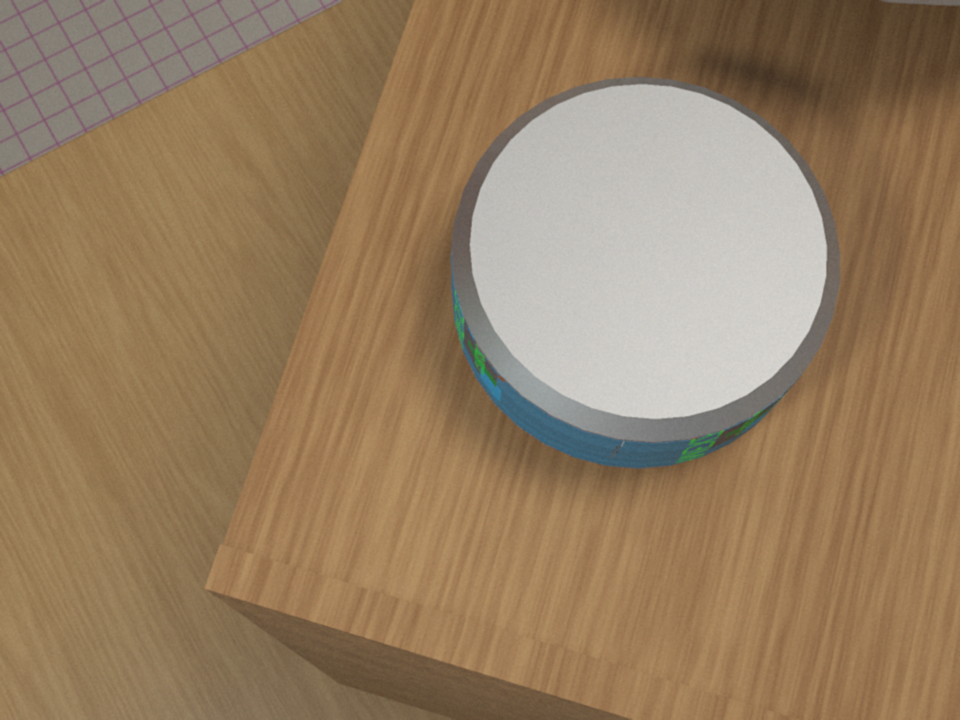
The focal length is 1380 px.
Operator: How far does the camera sit from the can at pixel 641,271? I need it in cm.
Robot: 29.6
Operator: Out of pixel 251,104 and pixel 883,629, which is closer in?
Robot: pixel 883,629
Operator: is pixel 695,553 further away than 45 centimetres from cam
Reply YES or NO.
Robot: NO
Operator: From where this photo was taken, how far away is pixel 361,683? I need it in cm.
Robot: 57.0
Operator: What is the depth value of pixel 454,229? I need it in cm.
Robot: 30.3
Operator: Depth of pixel 829,451 from the viewer? I need it in cm.
Robot: 32.2
Operator: Could you tell me how far apart the can at pixel 641,271 and pixel 883,629 really are? I need it in cm.
Robot: 9.8
Operator: Depth estimate for pixel 495,87, please. I need it in cm.
Robot: 34.7
